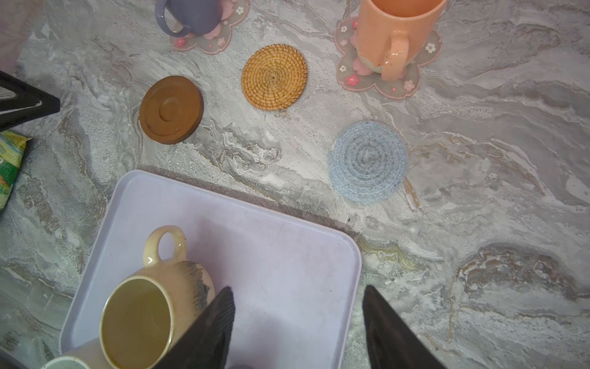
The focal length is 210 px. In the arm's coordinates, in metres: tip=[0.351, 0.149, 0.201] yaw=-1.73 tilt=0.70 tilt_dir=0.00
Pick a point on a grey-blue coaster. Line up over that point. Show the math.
Grey-blue coaster: at (367, 158)
Where the gripper would land: (314, 256)
Error right in the picture ≈ 0.075 m
Error up in the picture ≈ 0.121 m
Picture right, in the arm's axes = (cos(yaw), sin(yaw)) = (cos(-1.73), sin(-1.73)) = (-0.159, -0.987)
Picture up, in the arm's axes = (-sin(yaw), cos(yaw)) = (0.987, -0.159)
Move = error right × picture right + error up × picture up = 0.075 × (-0.159, -0.987) + 0.121 × (0.987, -0.159) = (0.108, -0.093) m
Target = tip + move = (0.351, 0.149) + (0.108, -0.093) = (0.459, 0.056) m
Length of the move = √(0.108² + (-0.093)²) = 0.143 m
Lined up already (within 0.02 m)? 0.143 ≥ 0.02, so no
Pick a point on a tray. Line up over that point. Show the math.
Tray: at (287, 263)
Where the gripper would land: (314, 256)
Error right in the picture ≈ -0.036 m
Error up in the picture ≈ -0.010 m
Picture right, in the arm's axes = (cos(yaw), sin(yaw)) = (cos(-1.73), sin(-1.73)) = (-0.159, -0.987)
Picture up, in the arm's axes = (-sin(yaw), cos(yaw)) = (0.987, -0.159)
Move = error right × picture right + error up × picture up = -0.036 × (-0.159, -0.987) + (-0.010) × (0.987, -0.159) = (-0.004, 0.037) m
Target = tip + move = (0.351, 0.149) + (-0.004, 0.037) = (0.347, 0.186) m
Length of the move = √((-0.004)² + 0.037²) = 0.037 m
Lined up already (within 0.02 m)? 0.037 ≥ 0.02, so no
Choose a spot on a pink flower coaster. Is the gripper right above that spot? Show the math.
Pink flower coaster: at (355, 76)
Where the gripper would land: (314, 256)
Error right in the picture ≈ 0.065 m
Error up in the picture ≈ 0.242 m
Picture right, in the arm's axes = (cos(yaw), sin(yaw)) = (cos(-1.73), sin(-1.73)) = (-0.159, -0.987)
Picture up, in the arm's axes = (-sin(yaw), cos(yaw)) = (0.987, -0.159)
Move = error right × picture right + error up × picture up = 0.065 × (-0.159, -0.987) + 0.242 × (0.987, -0.159) = (0.229, -0.103) m
Target = tip + move = (0.351, 0.149) + (0.229, -0.103) = (0.580, 0.046) m
Length of the move = √(0.229² + (-0.103)²) = 0.251 m
Lined up (within 0.02 m)? 0.251 ≥ 0.02, so no
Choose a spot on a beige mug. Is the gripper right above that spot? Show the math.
Beige mug: at (181, 291)
Where the gripper would land: (314, 256)
Error right in the picture ≈ -0.136 m
Error up in the picture ≈ -0.029 m
Picture right, in the arm's axes = (cos(yaw), sin(yaw)) = (cos(-1.73), sin(-1.73)) = (-0.159, -0.987)
Picture up, in the arm's axes = (-sin(yaw), cos(yaw)) = (0.987, -0.159)
Move = error right × picture right + error up × picture up = -0.136 × (-0.159, -0.987) + (-0.029) × (0.987, -0.159) = (-0.007, 0.139) m
Target = tip + move = (0.351, 0.149) + (-0.007, 0.139) = (0.344, 0.288) m
Length of the move = √((-0.007)² + 0.139²) = 0.139 m
Lined up (within 0.02 m)? 0.139 ≥ 0.02, so no
